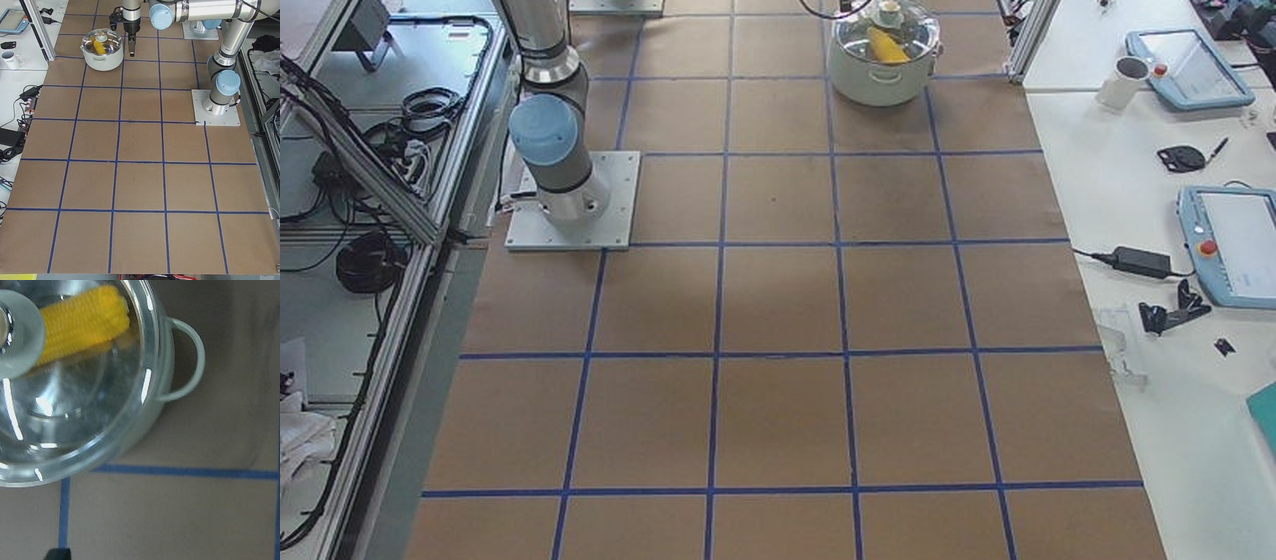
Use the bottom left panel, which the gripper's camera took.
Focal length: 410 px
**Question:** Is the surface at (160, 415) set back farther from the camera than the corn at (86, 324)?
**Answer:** Yes.

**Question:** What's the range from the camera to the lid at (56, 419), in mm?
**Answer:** 432 millimeters.

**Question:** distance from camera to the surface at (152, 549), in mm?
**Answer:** 472 millimeters.

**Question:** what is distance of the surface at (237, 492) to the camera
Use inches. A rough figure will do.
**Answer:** 18 inches.

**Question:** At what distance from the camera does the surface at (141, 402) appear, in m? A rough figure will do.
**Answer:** 0.34 meters.

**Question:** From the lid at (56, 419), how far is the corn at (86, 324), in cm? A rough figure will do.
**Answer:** 11 centimeters.

